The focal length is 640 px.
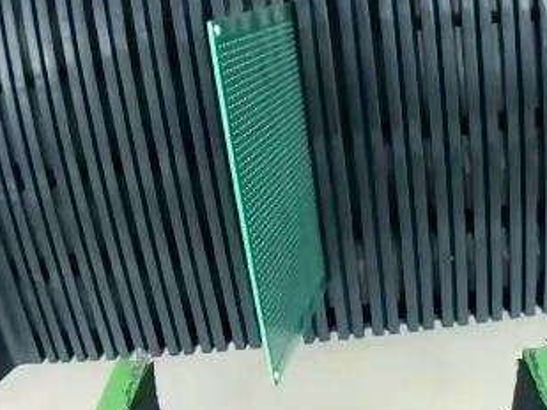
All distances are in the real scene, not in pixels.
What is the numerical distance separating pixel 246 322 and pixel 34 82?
0.14 metres

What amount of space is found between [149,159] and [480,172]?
135 mm

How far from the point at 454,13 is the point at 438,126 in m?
0.04

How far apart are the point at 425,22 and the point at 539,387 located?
16.0 centimetres

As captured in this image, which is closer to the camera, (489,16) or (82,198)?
(489,16)

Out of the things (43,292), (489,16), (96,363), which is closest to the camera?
(489,16)

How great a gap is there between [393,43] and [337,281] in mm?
103

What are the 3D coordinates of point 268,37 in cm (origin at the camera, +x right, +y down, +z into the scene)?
(-0.2, -5.6, 21.1)

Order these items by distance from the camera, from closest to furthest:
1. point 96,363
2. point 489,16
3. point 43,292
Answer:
point 489,16, point 43,292, point 96,363

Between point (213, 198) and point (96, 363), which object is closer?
point (213, 198)

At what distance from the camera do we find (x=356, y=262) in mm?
268

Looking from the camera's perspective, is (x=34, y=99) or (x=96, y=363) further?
(x=96, y=363)

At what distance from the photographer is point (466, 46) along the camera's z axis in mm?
236

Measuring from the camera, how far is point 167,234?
0.27m

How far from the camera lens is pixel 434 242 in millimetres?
268

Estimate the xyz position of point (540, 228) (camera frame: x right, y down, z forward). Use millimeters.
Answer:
(116, 11, 262)

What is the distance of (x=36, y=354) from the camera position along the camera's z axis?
0.29 m

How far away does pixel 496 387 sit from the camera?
0.31 meters

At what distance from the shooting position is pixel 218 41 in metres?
0.17

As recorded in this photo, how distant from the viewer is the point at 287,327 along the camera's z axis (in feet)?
0.75

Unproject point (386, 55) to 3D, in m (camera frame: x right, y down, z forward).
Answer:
(0.043, -0.058, 0.239)

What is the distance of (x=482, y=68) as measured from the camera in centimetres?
23.9

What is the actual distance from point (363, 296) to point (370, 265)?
0.67 inches
